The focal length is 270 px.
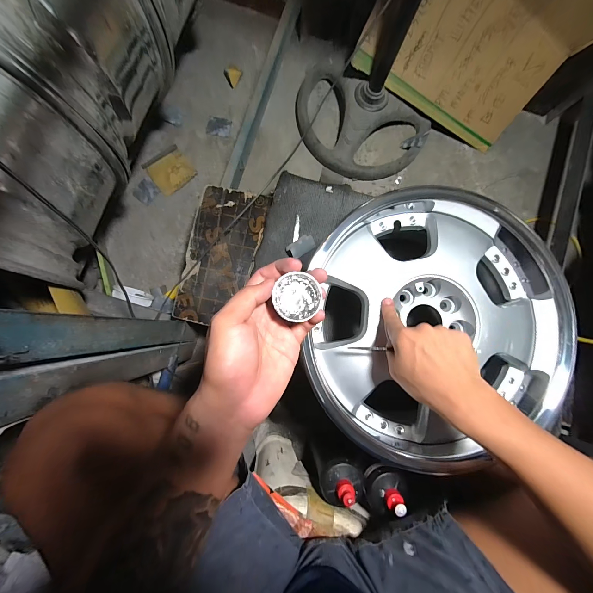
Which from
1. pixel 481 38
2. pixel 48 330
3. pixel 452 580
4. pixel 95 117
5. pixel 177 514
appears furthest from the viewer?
pixel 481 38

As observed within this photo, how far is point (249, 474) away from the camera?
369mm

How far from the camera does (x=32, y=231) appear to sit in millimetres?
373

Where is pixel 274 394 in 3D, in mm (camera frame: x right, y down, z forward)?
(-19, 84, 232)

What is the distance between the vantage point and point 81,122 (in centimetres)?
38.0

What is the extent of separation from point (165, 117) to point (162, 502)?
3.148ft

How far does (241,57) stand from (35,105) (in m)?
0.735

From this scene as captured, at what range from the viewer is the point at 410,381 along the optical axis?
309 mm

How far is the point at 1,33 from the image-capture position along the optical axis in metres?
0.298

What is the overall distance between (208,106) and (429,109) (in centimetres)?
67.1

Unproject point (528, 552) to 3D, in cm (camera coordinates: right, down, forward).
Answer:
(26.0, 28.7, 30.4)

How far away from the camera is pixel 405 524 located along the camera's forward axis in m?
0.420

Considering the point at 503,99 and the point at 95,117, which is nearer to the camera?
the point at 95,117

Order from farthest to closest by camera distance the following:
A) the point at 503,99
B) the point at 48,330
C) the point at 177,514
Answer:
the point at 503,99
the point at 48,330
the point at 177,514

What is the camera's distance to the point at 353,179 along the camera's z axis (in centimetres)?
83.3

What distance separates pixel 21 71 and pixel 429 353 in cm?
56.9

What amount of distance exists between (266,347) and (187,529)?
0.150 metres

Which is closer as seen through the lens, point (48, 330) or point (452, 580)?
point (48, 330)

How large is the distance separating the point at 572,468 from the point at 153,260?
869 mm

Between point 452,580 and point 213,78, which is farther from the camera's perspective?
point 213,78

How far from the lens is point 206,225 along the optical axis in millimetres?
603

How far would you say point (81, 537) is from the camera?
0.210 meters

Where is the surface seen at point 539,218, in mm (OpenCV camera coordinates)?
(771, -248, 861)
